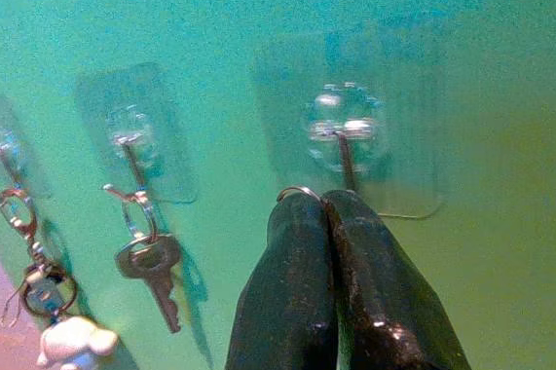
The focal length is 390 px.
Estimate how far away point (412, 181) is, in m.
0.111
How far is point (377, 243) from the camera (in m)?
0.074
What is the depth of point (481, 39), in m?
0.089
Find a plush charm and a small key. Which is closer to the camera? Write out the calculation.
Plush charm: pixel (74, 341), depth ≈ 22.9 cm
Small key: pixel (150, 263), depth ≈ 16.8 cm
Depths: 16.8 < 22.9
Closer to the camera: small key
